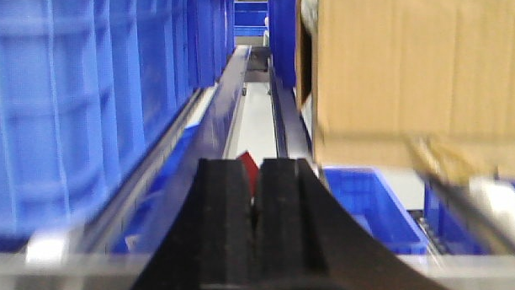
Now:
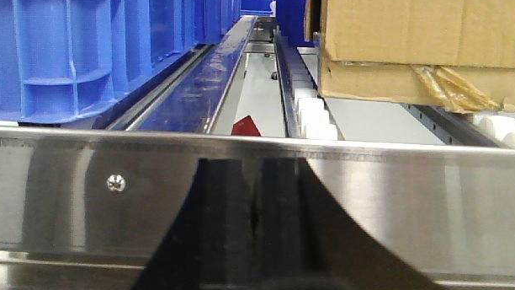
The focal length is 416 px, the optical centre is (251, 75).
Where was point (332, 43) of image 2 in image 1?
[325, 117]
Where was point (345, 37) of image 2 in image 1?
[337, 115]
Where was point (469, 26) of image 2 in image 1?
[459, 101]
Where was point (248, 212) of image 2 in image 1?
on the gripper
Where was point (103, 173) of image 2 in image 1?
out of view
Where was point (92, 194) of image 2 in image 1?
out of view
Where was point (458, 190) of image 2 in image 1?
out of view
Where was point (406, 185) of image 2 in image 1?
out of view
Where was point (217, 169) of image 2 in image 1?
on the gripper
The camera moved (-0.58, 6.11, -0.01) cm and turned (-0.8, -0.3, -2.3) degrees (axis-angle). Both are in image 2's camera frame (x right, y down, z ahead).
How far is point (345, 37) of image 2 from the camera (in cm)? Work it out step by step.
Match in image 1: (337, 115)
Lens distortion: small
Without the rotation = (337, 115) rotated by (0.8, 0.3, 2.3) degrees = (338, 113)
Disparity in y = 113 - 37 = 76 px
Pixels from centre = 113 - 75 = 38 px
Depth = (focal length * move down - pixels from centre * move ahead) / disparity = (416 * 6.11 - 38 * (-0.01)) / 76 = (2541.76 - (-0.38)) / 76 = 2542.14 / 76 = 33.4 cm
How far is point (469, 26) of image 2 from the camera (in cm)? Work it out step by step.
Match in image 1: (459, 101)
Lens distortion: small
Without the rotation = (459, 101) rotated by (0.8, 0.3, 2.3) degrees = (460, 104)
Disparity in y = 104 - 26 = 78 px
Pixels from centre = 104 - 75 = 29 px
Depth = (focal length * move down - pixels from centre * move ahead) / disparity = (416 * 6.11 - 29 * (-0.01)) / 78 = (2541.76 - (-0.29)) / 78 = 2542.05 / 78 = 32.6 cm
